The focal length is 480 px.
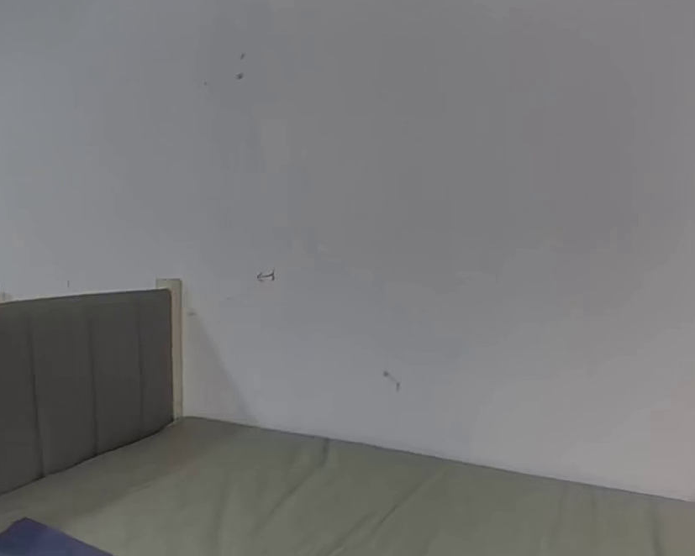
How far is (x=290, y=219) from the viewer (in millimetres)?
1184

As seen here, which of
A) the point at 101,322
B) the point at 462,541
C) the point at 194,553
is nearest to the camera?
the point at 194,553

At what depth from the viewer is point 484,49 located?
105.2 cm

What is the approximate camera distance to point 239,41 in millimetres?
1225

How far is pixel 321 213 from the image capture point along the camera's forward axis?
116.1cm

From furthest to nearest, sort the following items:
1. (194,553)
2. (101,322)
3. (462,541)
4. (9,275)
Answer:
(9,275)
(101,322)
(462,541)
(194,553)

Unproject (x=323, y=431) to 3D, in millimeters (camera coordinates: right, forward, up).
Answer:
(-57, 1150, -381)

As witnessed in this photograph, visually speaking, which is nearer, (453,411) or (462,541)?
(462,541)

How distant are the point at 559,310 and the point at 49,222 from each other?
1.55m

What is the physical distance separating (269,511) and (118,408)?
494 mm

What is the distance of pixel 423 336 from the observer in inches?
42.88

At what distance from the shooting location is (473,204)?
106.3 centimetres

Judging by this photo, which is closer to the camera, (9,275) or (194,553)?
(194,553)

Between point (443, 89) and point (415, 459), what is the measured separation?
850 mm

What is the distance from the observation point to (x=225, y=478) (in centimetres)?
83.6

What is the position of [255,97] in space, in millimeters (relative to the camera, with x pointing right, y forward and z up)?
(-221, 1211, 484)

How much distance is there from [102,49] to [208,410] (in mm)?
1235

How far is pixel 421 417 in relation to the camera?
1083 millimetres

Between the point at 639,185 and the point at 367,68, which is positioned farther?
the point at 367,68

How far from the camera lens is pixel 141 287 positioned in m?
1.31

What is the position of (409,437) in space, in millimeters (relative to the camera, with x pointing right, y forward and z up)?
(155, 1089, -371)

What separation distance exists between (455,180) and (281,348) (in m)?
0.58

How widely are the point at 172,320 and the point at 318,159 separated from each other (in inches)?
22.09
